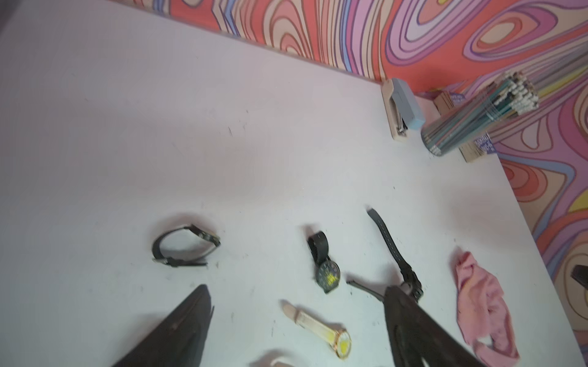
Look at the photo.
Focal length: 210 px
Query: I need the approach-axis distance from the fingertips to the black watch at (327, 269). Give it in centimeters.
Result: 16
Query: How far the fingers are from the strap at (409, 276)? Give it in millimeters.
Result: 321
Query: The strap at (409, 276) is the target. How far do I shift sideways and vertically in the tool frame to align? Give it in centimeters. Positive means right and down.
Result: (19, 19)
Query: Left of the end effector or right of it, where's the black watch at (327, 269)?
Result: right
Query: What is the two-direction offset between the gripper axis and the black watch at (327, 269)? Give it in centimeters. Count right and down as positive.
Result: (5, 16)
